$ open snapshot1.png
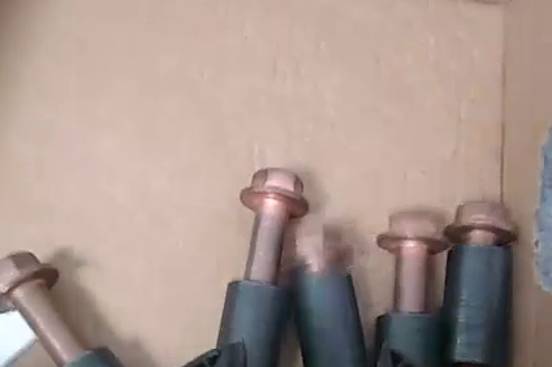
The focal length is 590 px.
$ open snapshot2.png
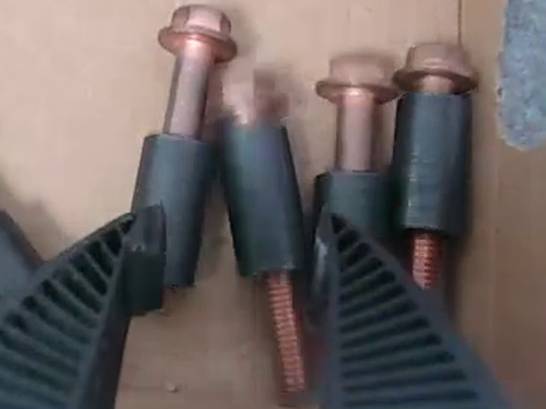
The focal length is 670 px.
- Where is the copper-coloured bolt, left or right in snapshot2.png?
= right
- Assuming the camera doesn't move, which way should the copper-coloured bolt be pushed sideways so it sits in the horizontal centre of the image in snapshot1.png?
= left
